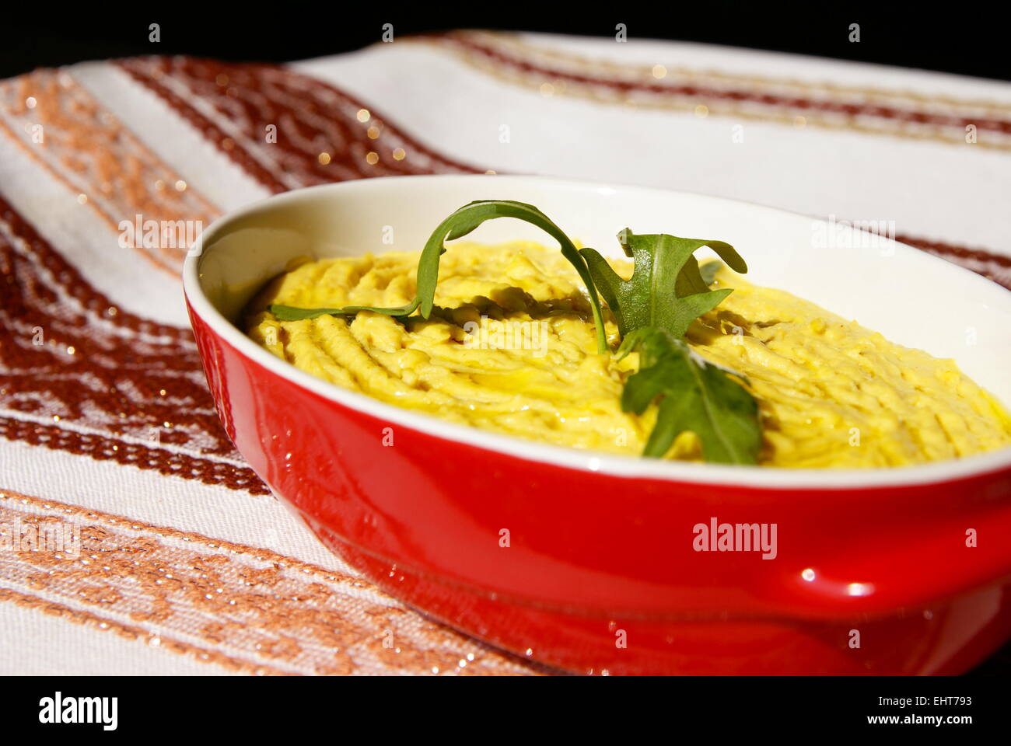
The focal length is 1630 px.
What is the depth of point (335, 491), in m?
0.27
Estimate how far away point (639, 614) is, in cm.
24.9
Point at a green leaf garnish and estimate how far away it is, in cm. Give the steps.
Pixel: (636, 318)
Edges: (434, 232), (757, 406)
Size in pixels = √((757 − 434)² + (406 − 232)²) = 367 px
Physical size ≈ 6.5 cm
Depth = focal length × physical size ÷ size in pixels = 1630 × 6.5 ÷ 367 = 28.9 cm
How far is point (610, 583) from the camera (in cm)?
24.5
